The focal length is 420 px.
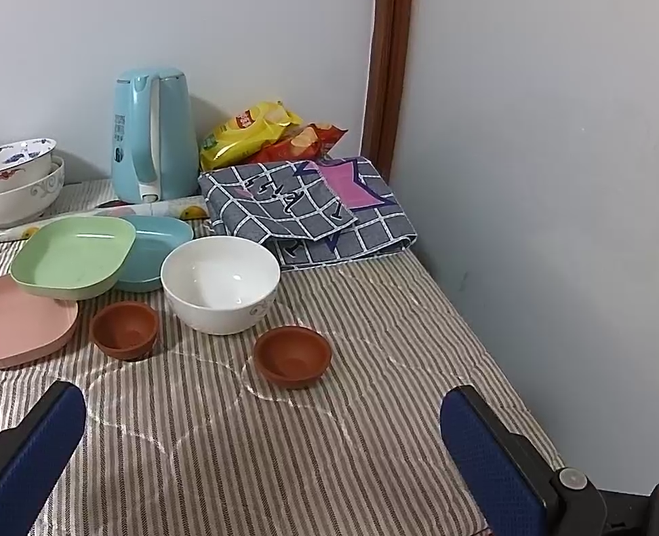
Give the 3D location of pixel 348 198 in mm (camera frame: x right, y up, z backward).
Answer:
(29, 99, -595)

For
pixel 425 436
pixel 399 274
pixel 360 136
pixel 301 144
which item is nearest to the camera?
pixel 425 436

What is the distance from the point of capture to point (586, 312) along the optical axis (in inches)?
17.09

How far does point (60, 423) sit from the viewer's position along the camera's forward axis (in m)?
0.08

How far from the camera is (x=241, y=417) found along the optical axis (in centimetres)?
34.5

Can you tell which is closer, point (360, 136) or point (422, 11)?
point (422, 11)

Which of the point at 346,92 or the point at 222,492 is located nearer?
the point at 222,492

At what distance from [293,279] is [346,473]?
25.7cm

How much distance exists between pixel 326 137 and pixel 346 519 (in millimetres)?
547

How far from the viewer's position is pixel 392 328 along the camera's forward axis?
1.531 ft

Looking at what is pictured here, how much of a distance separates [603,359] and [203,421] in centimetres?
44.3

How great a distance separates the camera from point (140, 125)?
480 millimetres

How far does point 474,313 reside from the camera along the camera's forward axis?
651 millimetres

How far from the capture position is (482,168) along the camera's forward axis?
1.934ft

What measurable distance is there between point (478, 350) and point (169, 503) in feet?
1.18

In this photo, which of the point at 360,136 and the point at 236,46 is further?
the point at 360,136

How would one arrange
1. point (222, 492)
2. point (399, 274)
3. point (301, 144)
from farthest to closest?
1. point (301, 144)
2. point (399, 274)
3. point (222, 492)

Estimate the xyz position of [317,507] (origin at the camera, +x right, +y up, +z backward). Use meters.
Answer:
(-0.003, -0.187, -0.290)

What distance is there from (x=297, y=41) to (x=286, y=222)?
381 mm

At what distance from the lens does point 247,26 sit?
634 millimetres

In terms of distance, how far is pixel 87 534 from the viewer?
22.8cm

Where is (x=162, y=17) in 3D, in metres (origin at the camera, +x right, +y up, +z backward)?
(-0.265, 0.425, -0.569)

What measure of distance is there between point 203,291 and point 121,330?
100mm
